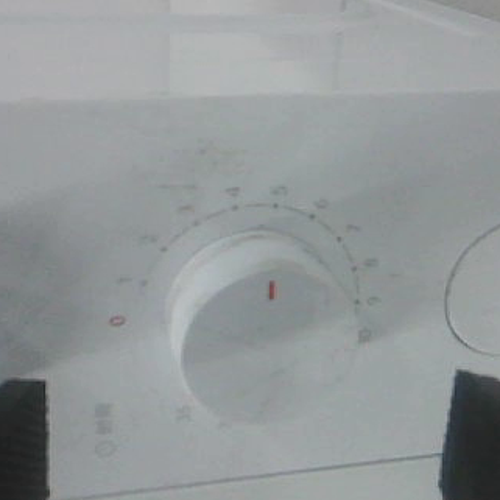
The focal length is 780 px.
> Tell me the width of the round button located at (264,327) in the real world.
1.4 inches
